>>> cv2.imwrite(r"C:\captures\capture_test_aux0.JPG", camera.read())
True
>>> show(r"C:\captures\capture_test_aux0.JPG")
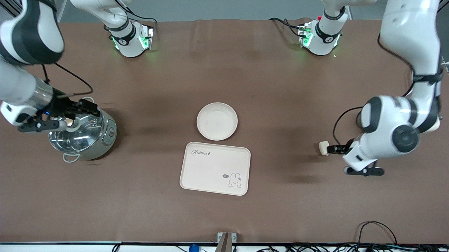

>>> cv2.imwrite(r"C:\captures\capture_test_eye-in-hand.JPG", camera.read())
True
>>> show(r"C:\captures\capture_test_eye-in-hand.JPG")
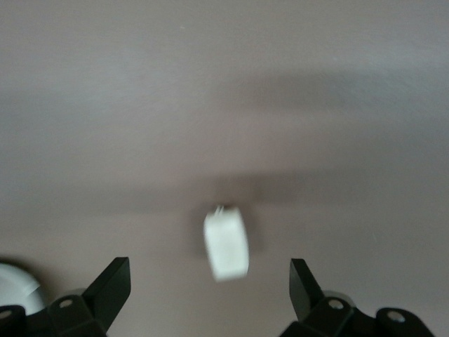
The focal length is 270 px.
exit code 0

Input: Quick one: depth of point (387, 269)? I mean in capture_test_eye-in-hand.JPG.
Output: The depth is 30.6 cm.
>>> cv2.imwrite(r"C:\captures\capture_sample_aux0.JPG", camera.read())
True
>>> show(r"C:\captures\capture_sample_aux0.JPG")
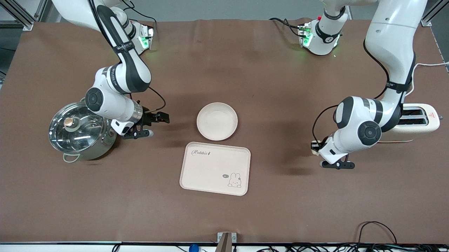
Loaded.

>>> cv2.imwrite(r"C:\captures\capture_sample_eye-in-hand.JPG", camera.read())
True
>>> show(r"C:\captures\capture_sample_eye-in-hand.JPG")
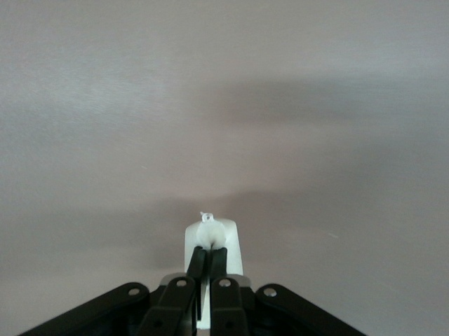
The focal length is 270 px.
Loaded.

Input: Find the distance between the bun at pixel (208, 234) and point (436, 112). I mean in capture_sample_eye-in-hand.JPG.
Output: The distance is about 20.4 cm.
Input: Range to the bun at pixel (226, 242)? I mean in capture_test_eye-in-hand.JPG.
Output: It's roughly 26.1 cm from the lens.
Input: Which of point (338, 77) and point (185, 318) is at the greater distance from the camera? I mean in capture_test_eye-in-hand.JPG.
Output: Point (185, 318) is further away.
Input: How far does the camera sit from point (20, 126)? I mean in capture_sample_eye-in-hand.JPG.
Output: Approximately 20.3 cm.
